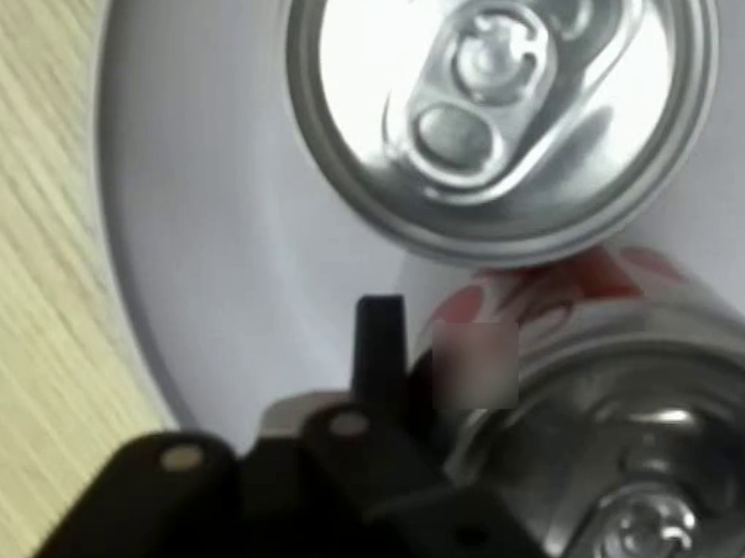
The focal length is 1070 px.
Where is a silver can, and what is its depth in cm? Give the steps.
Pixel: (498, 50)
Edge pixels: (285, 44), (715, 44)
Apparent size = 715 − 285 = 430 px
Actual size ≈ 5.3 cm
Distance from the camera = focal length × actual size / apparent size = 1070 × 5.3 / 430 = 13.2 cm
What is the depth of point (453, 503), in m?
0.10
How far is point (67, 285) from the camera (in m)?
0.25
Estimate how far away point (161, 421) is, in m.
0.26
